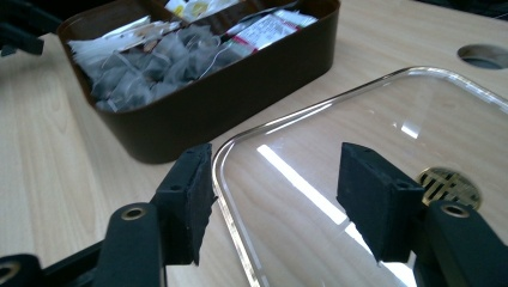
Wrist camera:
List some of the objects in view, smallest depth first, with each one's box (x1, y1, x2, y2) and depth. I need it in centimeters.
round brass grate: [417, 167, 482, 209], 15.4 cm
clear plastic tray: [213, 67, 508, 287], 20.3 cm
gray tea bag: [150, 83, 177, 100], 20.4 cm
gray tea bag: [99, 71, 152, 112], 21.2 cm
dark brown box: [58, 0, 340, 164], 21.2 cm
gray tea bag: [163, 55, 192, 87], 22.4 cm
gray tea bag: [91, 67, 127, 99], 22.5 cm
gray tea bag: [199, 43, 243, 78], 22.7 cm
gray tea bag: [141, 53, 171, 81], 23.0 cm
gray tea bag: [187, 35, 220, 79], 23.8 cm
gray tea bag: [153, 33, 188, 62], 24.8 cm
gray tea bag: [101, 51, 137, 71], 25.0 cm
gray tea bag: [122, 49, 150, 71], 25.0 cm
gray tea bag: [176, 25, 213, 51], 25.9 cm

